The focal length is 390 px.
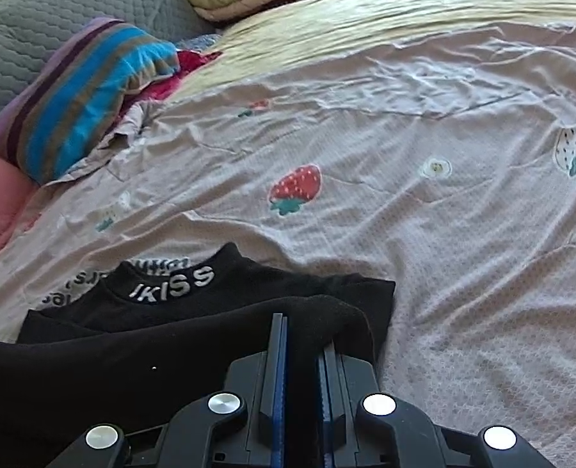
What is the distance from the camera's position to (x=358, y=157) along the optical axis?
1.356 feet

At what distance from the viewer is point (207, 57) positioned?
1.161 m

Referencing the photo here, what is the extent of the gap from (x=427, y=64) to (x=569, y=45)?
22.9cm

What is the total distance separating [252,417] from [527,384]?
181 millimetres

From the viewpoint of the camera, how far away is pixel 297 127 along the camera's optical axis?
0.514 m

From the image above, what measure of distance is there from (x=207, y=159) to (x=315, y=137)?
162mm

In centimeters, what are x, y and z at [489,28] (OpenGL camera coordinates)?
(32.3, 33.1, -50.9)

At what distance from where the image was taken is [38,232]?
0.613 metres

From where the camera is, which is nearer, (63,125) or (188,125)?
(188,125)

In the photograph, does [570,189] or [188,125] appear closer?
[570,189]

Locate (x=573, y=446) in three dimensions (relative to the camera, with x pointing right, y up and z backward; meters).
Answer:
(0.144, -0.109, -0.138)

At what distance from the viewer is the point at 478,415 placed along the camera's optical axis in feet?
0.595

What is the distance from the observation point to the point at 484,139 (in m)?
0.354

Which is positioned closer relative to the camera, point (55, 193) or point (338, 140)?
point (338, 140)

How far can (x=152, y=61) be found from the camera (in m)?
0.963

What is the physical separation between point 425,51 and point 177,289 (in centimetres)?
50.8

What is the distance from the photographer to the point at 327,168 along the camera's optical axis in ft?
1.376

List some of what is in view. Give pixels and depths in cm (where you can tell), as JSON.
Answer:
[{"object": "collar", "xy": [173, 289], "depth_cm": 34.0}, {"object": "garment", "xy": [112, 373]}]
